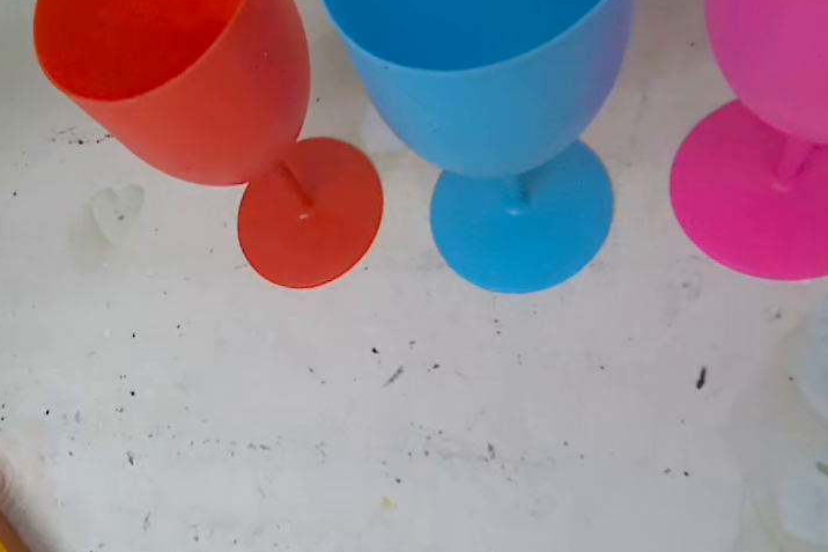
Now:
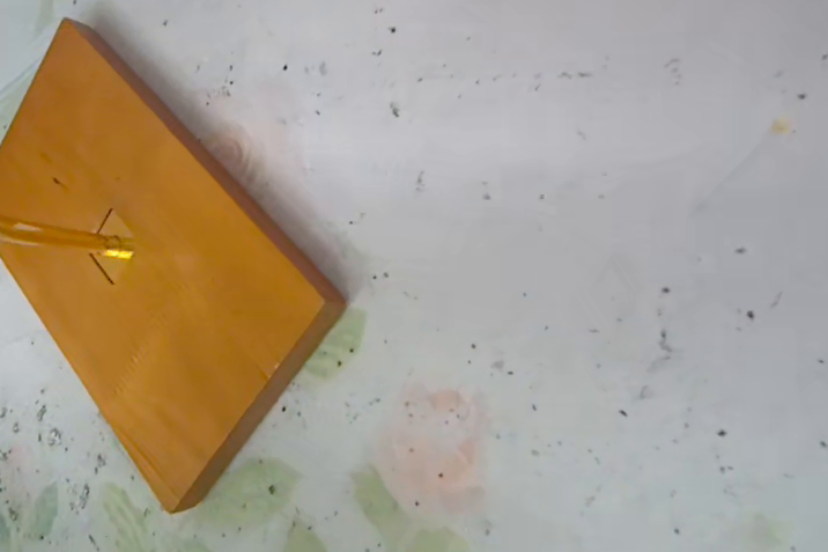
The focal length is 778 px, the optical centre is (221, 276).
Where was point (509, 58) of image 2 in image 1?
[215, 427]
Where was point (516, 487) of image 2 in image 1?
out of view
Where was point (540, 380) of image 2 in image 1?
out of view
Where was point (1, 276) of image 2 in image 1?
out of view
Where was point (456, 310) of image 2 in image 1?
out of view
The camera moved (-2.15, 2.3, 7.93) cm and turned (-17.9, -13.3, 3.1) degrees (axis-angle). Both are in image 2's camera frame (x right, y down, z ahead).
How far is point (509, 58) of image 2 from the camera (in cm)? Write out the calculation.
Same point in image 1: (215, 427)
Lens distortion: small, but non-square pixels can throw off triangulation
Depth ≈ 28.6 cm
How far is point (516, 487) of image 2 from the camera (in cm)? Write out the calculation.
Same point in image 1: out of view, so can't triangulate
Depth ≈ 27.9 cm
